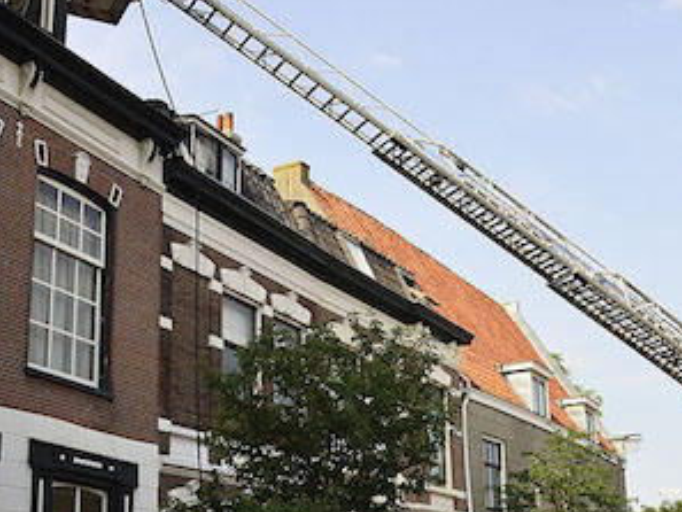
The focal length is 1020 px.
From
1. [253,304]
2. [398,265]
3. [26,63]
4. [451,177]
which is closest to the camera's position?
[26,63]

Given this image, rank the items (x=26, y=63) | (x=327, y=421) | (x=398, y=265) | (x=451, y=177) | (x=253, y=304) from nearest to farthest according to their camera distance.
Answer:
(x=327, y=421) → (x=26, y=63) → (x=253, y=304) → (x=451, y=177) → (x=398, y=265)

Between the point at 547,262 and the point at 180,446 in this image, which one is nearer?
the point at 180,446

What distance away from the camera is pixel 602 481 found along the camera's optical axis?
25031mm

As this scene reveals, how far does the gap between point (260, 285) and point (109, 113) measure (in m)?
4.30

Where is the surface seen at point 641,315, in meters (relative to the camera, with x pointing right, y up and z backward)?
(6.49, -1.30, -22.02)

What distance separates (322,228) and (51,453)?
35.2ft

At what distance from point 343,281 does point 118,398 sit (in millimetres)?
7417

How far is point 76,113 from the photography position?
13.3 meters

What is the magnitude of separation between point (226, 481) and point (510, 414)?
12977mm

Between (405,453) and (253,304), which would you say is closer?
(405,453)

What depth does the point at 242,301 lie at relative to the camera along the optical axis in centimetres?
1645

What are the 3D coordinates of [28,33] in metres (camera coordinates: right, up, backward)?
(-3.68, 2.61, -12.33)

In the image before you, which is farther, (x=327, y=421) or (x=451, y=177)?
(x=451, y=177)

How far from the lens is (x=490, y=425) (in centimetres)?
2523

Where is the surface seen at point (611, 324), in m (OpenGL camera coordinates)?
(6.04, -1.54, -22.73)

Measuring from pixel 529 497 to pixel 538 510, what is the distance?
43 cm

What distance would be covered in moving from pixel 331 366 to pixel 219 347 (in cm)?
497

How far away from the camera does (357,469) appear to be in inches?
414

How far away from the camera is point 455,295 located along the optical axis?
3164cm

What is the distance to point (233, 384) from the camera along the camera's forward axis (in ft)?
35.8

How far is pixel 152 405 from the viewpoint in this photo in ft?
44.6

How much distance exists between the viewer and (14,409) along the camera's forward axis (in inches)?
442
